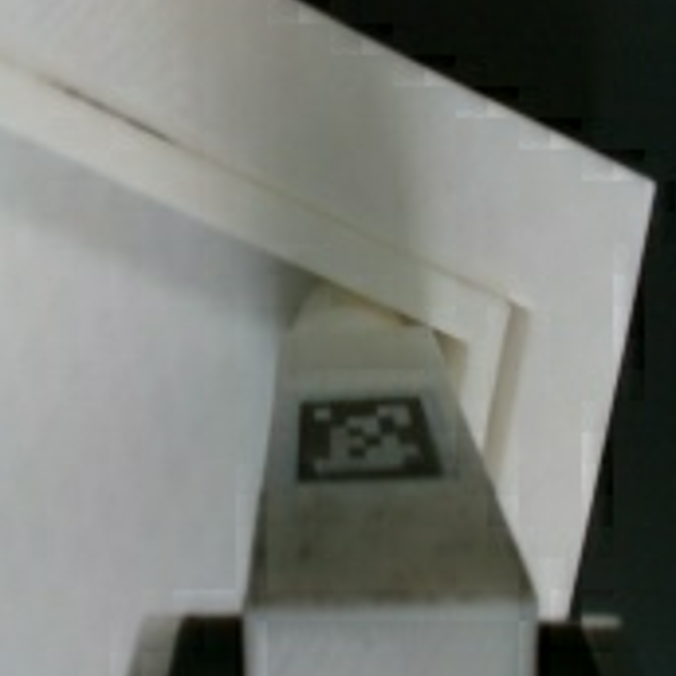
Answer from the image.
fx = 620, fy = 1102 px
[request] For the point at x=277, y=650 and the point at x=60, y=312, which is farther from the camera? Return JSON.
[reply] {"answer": "point at x=60, y=312"}
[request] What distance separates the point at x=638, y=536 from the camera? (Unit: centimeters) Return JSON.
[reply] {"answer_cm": 16.6}
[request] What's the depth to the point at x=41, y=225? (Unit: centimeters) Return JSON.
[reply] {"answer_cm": 14.5}
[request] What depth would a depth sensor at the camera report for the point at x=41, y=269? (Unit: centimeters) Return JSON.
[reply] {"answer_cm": 14.7}
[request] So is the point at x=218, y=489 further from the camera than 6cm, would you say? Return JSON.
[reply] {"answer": true}
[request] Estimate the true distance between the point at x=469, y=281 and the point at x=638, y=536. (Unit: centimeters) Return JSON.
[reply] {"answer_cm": 7.3}
